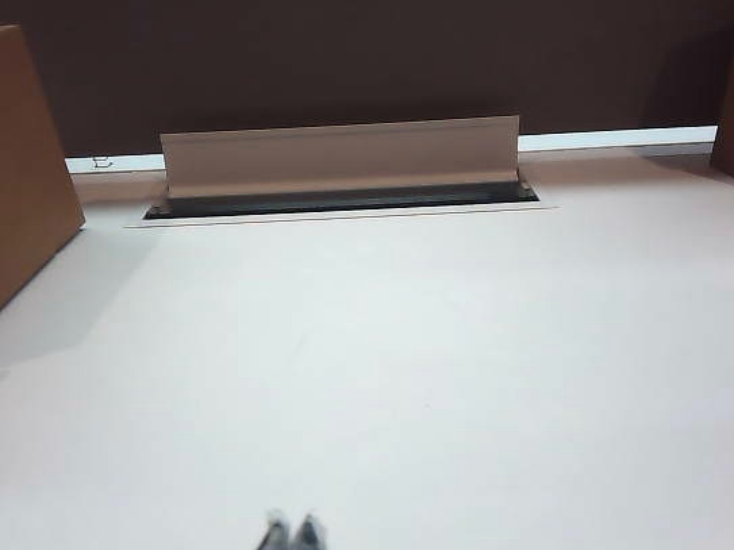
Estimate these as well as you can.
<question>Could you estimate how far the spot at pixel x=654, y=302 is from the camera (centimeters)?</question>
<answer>42.3 cm</answer>
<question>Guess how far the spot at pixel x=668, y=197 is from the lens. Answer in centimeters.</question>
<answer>57.9 cm</answer>
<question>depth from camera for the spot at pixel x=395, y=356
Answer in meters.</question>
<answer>0.378 m</answer>
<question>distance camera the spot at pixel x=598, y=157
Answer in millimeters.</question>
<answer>687 mm</answer>
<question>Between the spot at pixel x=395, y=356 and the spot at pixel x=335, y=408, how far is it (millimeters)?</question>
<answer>58 mm</answer>
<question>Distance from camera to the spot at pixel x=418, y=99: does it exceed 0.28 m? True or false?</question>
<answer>True</answer>
